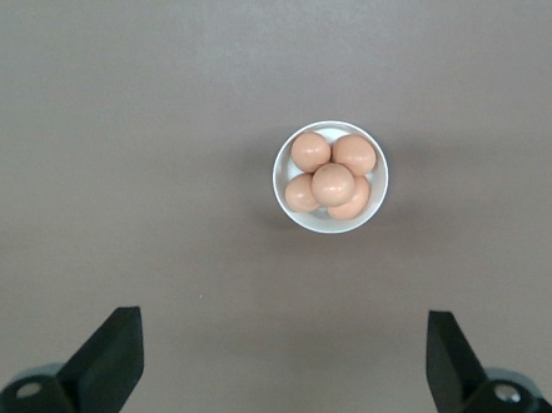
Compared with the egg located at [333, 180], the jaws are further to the left in the image.
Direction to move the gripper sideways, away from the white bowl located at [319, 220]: left.
